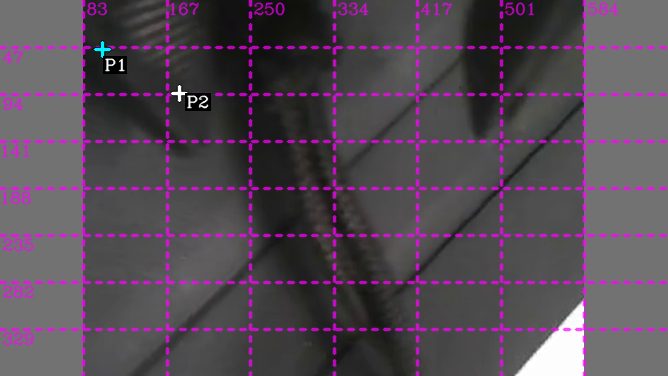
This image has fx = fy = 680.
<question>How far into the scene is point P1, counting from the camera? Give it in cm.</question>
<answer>In camera coordinates, point P1 has a depth of 8.3 centimetres.</answer>
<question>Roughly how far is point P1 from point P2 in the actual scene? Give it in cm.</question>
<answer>As the crow flies, point P1 to point P2 is 2.5 centimetres.</answer>
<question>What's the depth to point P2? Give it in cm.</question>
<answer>Point P2 lies at roughly 10.8 centimetres from the camera.</answer>
